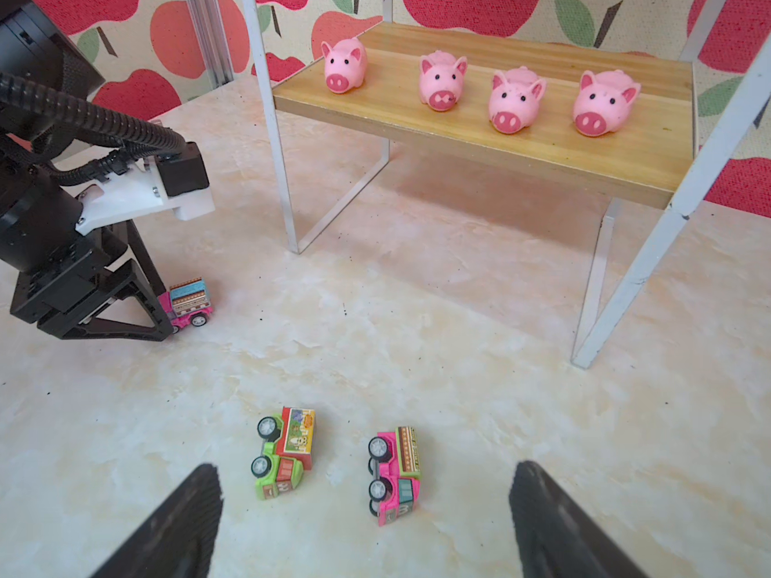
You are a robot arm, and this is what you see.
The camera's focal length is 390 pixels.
> How far do I need to slide sideways to line up with the green car located at (285, 451)?
It's 4.9 cm left.
> Measured only along the gripper's pointing direction, how far away from the fingertips is the pink car located at (393, 475)?
9.8 cm more.
> I'm aiming for the pink car located at (393, 475): left or right from here?
My answer: right.
> How far into the scene is the green car located at (285, 451), counting from the camera?
Somewhere near 25.3 cm.
